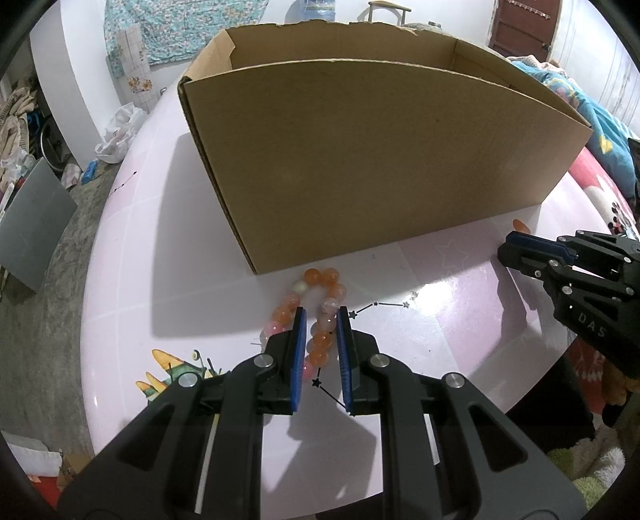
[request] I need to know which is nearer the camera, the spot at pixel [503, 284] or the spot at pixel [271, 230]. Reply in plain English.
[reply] I'd say the spot at pixel [271, 230].
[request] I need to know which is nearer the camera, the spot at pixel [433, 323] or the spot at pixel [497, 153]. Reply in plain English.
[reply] I'd say the spot at pixel [497, 153].
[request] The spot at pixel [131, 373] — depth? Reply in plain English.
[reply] Close to 4.1 in.
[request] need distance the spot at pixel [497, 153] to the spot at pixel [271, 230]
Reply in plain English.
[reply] They're about 4.8 in apart.
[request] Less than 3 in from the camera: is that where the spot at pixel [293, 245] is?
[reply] no
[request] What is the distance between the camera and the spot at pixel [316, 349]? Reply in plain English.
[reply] Close to 4.7 in.
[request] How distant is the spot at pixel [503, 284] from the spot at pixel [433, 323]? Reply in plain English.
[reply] It comes to 2.7 in.
